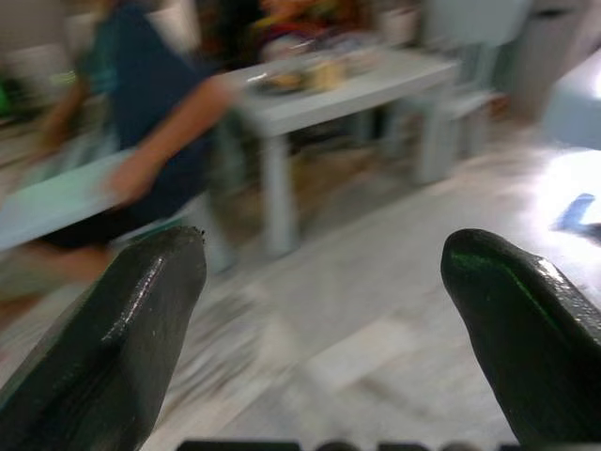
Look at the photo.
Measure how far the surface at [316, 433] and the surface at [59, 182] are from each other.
0.801 metres

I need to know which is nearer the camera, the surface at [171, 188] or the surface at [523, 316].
the surface at [523, 316]

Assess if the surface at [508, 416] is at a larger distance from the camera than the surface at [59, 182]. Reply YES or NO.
NO

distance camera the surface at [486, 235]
0.089 metres

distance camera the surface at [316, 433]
0.826 metres

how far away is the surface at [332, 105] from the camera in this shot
0.995 metres

